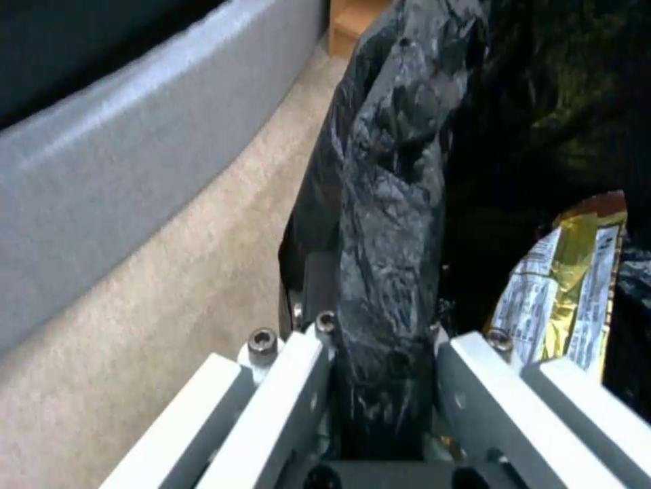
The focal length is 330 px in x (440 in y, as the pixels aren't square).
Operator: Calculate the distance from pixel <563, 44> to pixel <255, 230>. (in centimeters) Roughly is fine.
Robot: Close to 46 cm.
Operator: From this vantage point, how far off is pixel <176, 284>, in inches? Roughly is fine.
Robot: Approximately 20 in.
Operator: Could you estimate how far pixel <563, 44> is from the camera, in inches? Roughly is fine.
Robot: Somewhere near 6 in.
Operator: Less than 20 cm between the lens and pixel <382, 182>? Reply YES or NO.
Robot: YES
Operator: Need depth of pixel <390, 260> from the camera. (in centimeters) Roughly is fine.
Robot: Somewhere near 9 cm.
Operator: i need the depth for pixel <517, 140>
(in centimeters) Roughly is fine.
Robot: That's 19 cm.
